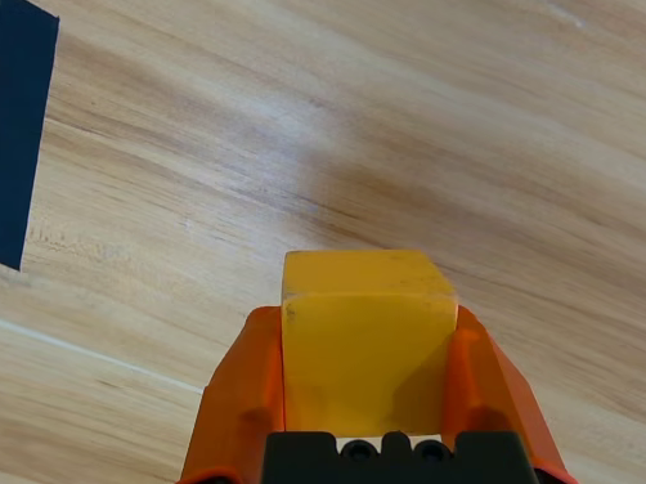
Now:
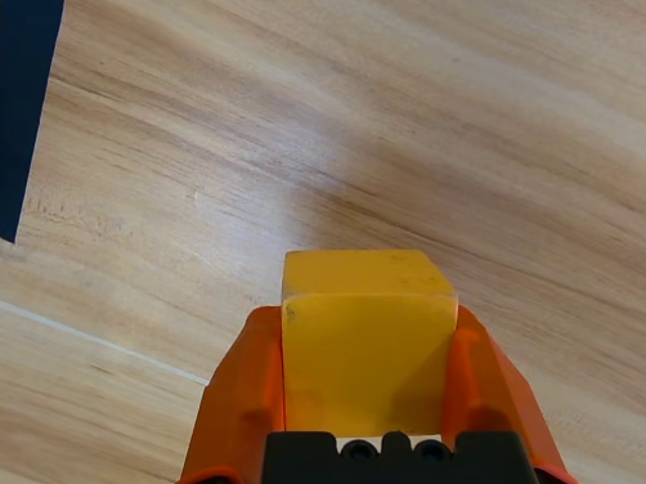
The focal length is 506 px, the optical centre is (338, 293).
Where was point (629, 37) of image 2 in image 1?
[590, 66]
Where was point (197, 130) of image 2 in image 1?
[186, 163]
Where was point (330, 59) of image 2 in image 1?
[307, 94]
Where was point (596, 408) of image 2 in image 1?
[571, 406]
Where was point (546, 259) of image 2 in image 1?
[519, 271]
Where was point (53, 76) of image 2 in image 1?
[48, 116]
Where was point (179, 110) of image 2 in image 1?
[168, 144]
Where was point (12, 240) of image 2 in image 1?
[17, 267]
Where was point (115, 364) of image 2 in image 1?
[119, 378]
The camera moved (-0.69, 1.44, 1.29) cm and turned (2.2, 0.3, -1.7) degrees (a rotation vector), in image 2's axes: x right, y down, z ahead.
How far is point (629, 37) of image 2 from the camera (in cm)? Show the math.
Match in image 1: (590, 66)
Lens distortion: small
Corrected for the turn = (590, 66) rotated by (-2.2, -0.3, 1.7) degrees = (589, 97)
Parallax in y = 97 − 37 = 60 px
Pixels from centre = 97 − 293 = -196 px
Depth = (focal length × move down − pixels from centre × move ahead) / parallax = (506 × 1.44 − (-196) × 1.29) / 60 = (728.64 − (-252.84)) / 60 = 981.48 / 60 = 16.4 cm
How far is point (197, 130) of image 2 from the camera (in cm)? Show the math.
Match in image 1: (186, 163)
Lens distortion: small
Corrected for the turn = (186, 163) rotated by (-2.2, -0.3, 1.7) degrees = (188, 179)
Parallax in y = 179 − 130 = 49 px
Pixels from centre = 179 − 293 = -114 px
Depth = (focal length × move down − pixels from centre × move ahead) / parallax = (506 × 1.44 − (-114) × 1.29) / 49 = (728.64 − (-147.06)) / 49 = 875.7 / 49 = 17.9 cm
